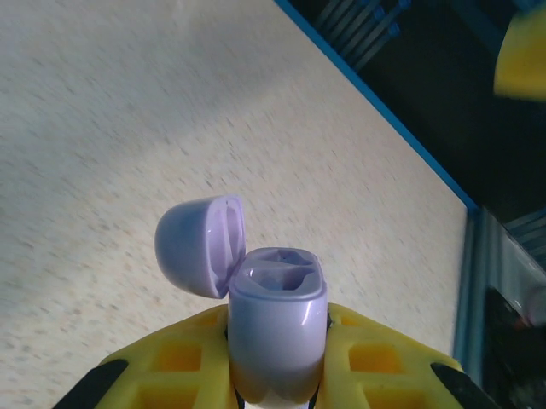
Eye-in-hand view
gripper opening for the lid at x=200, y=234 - 2.4 cm
